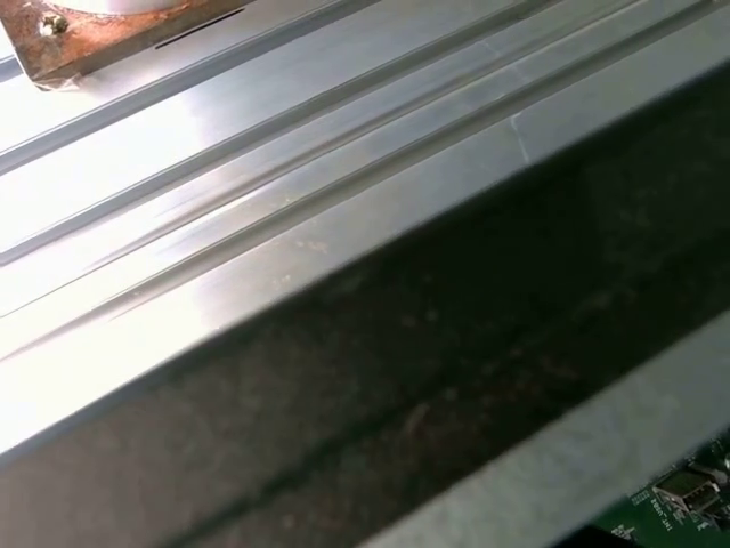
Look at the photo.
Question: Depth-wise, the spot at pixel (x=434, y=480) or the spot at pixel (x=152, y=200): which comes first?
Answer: spot at pixel (x=434, y=480)

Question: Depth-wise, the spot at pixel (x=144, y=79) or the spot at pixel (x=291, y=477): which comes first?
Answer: spot at pixel (x=291, y=477)

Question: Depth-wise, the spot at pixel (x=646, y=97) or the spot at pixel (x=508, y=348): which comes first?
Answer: spot at pixel (x=508, y=348)

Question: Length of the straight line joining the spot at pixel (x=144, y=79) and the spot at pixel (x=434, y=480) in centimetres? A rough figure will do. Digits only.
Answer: 20

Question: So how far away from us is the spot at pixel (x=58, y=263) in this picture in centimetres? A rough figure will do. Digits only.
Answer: 19

